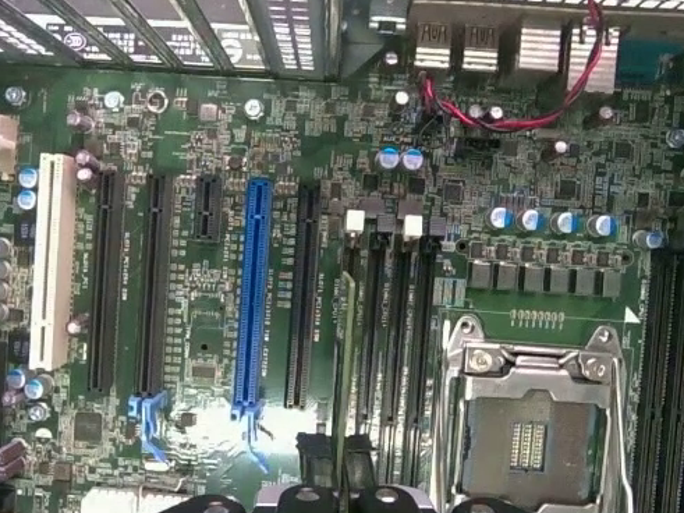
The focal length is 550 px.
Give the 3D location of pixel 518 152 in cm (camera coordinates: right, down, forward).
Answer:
(7.1, -4.2, 22.6)

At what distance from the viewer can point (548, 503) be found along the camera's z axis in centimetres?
22.8

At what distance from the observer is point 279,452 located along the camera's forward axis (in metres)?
0.227

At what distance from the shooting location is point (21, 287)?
222mm

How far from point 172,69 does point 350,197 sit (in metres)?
0.089

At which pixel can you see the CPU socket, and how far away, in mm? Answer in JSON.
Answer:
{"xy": [532, 430], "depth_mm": 228}

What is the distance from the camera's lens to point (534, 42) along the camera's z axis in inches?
7.72

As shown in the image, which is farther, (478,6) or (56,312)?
(56,312)

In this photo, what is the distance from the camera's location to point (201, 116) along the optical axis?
221 mm

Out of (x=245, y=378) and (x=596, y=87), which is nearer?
(x=596, y=87)

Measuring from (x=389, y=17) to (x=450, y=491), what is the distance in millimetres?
186

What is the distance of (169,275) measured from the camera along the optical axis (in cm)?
22.3

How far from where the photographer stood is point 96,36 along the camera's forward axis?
186 millimetres

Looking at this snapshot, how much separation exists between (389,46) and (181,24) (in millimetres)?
85

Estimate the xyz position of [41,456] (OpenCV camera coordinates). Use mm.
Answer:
(-128, 85, 225)

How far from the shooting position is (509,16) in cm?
19.6

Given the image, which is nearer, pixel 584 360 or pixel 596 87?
pixel 596 87

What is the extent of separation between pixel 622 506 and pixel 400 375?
10.5cm

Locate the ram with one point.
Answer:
(344,368)
